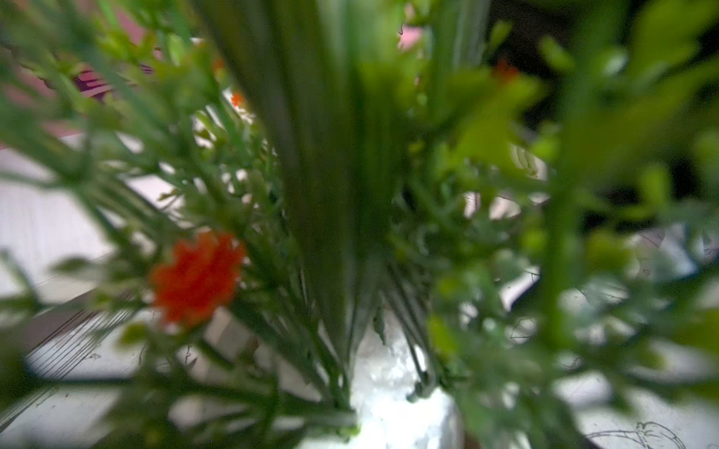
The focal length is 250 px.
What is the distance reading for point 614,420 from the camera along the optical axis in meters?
0.139

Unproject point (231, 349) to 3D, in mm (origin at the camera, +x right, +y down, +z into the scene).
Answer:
(-54, 58, 119)

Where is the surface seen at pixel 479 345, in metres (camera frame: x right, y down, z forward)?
(0.026, 0.023, 0.049)

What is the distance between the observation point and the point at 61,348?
0.156 m

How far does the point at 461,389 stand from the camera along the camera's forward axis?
9.1 cm

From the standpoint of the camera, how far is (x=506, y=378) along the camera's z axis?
0.158 ft

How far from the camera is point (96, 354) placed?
15.4cm

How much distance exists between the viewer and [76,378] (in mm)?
144

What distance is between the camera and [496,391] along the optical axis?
7.2 cm

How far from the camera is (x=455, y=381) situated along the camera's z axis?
109 mm

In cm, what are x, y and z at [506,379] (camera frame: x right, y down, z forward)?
(3.1, 2.9, 4.8)

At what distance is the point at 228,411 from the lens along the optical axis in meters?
0.124
